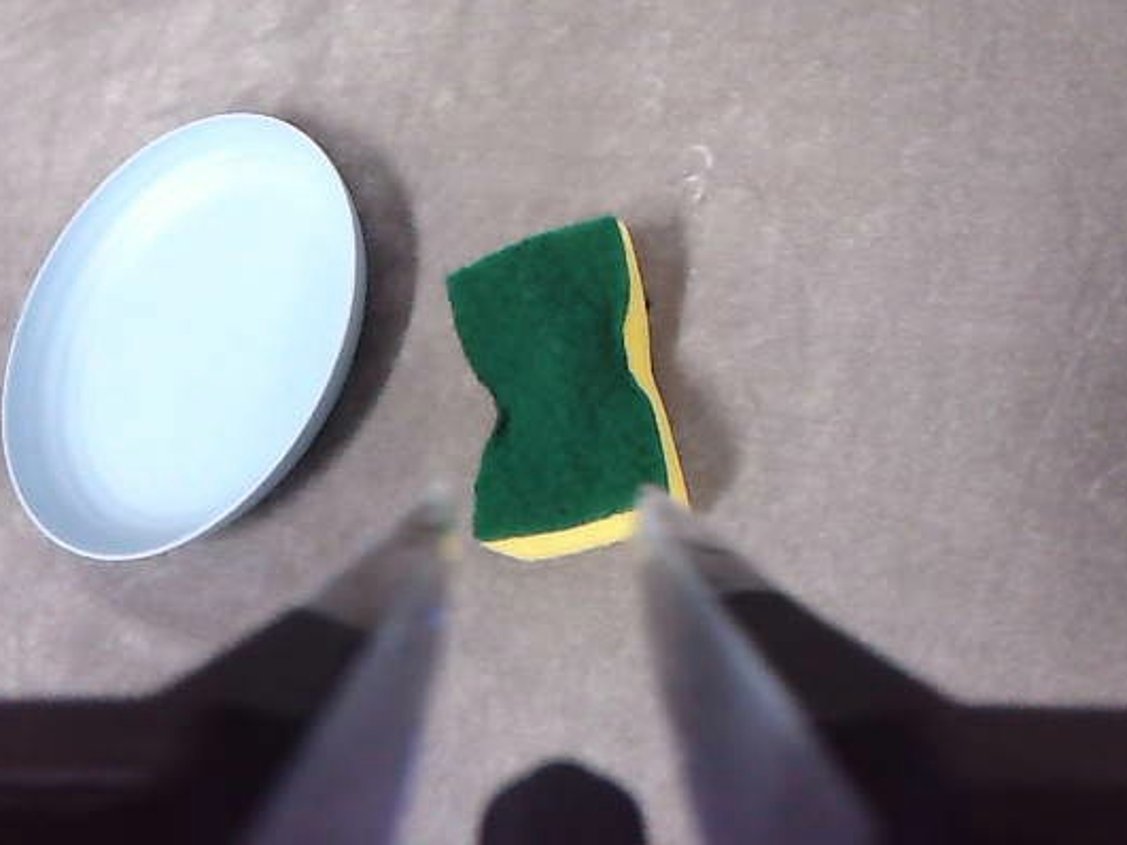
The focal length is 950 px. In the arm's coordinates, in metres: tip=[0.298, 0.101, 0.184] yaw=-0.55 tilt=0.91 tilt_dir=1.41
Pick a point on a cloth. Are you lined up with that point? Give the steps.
Cloth: pixel (877, 79)
Spot straight below the gripper: (803, 667)
Offset right in the image ≈ 0.047 m
Offset up in the image ≈ 0.185 m
Image right, in the arm's axes = (cos(yaw), sin(yaw)) = (cos(-0.55), sin(-0.55)) = (0.853, -0.523)
Image up, in the arm's axes = (-sin(yaw), cos(yaw)) = (0.523, 0.853)
Move = offset right × image right + offset up × image up = 0.047 × (0.853, -0.523) + 0.185 × (0.523, 0.853) = (0.137, 0.133) m
Target = tip + move = (0.298, 0.101) + (0.137, 0.133) = (0.435, 0.234) m
Distance to move = √(0.137² + 0.133²) = 0.191 m
Lined up (within 0.02 m)? 0.191 ≥ 0.02, so no
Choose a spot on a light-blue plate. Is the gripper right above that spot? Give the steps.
Light-blue plate: pixel (183, 345)
Spot straight below the gripper: (803, 667)
Offset right in the image ≈ -0.259 m
Offset up in the image ≈ 0.146 m
Image right, in the arm's axes = (cos(yaw), sin(yaw)) = (cos(-0.55), sin(-0.55)) = (0.853, -0.523)
Image up, in the arm's axes = (-sin(yaw), cos(yaw)) = (0.523, 0.853)
Move = offset right × image right + offset up × image up = -0.259 × (0.853, -0.523) + 0.146 × (0.523, 0.853) = (-0.145, 0.260) m
Target = tip + move = (0.298, 0.101) + (-0.145, 0.260) = (0.153, 0.361) m
Distance to move = √((-0.145)² + 0.260²) = 0.298 m
Lined up (within 0.02 m)? 0.298 ≥ 0.02, so no
